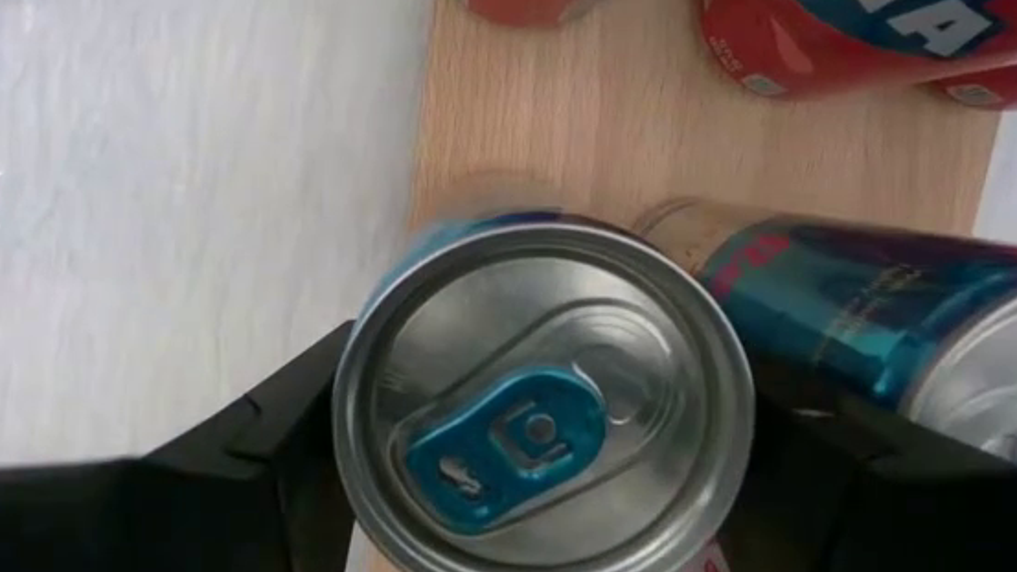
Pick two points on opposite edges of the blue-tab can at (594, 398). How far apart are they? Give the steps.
Actual span ≈ 5.1 cm
Edges: (335, 398), (753, 398)
Span in the image = 753 - 335 = 418 px
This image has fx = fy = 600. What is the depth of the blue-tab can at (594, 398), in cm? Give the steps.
Depth = focal length * actual span / span in the image = 600 * 5.1 / 418 = 7.3 cm
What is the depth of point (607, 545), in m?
0.076
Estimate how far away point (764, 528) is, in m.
0.075
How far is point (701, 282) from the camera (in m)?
0.137
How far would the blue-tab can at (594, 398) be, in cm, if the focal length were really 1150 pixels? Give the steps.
Depth = focal length * actual span / span in the image = 1150 * 5.1 / 418 = 14.0 cm
